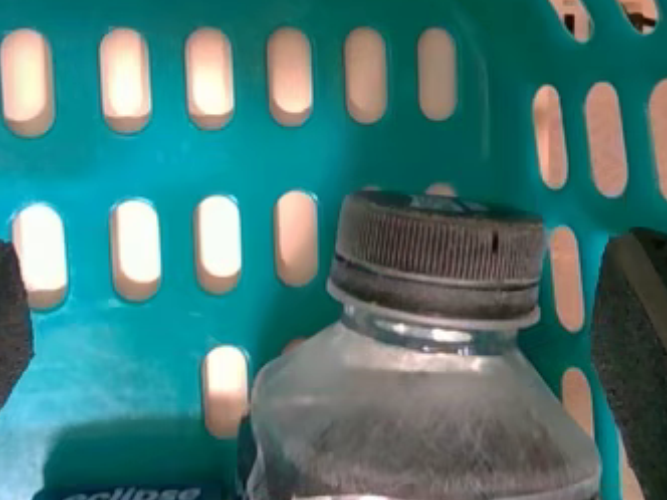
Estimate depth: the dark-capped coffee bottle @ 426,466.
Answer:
13.2 centimetres.
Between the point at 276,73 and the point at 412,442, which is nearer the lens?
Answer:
The point at 412,442.
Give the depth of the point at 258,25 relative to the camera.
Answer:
17.4 centimetres.
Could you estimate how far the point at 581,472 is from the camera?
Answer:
14.1 centimetres.
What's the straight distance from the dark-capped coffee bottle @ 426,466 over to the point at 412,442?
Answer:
0.4 centimetres.
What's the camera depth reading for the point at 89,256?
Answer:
17.5 centimetres.
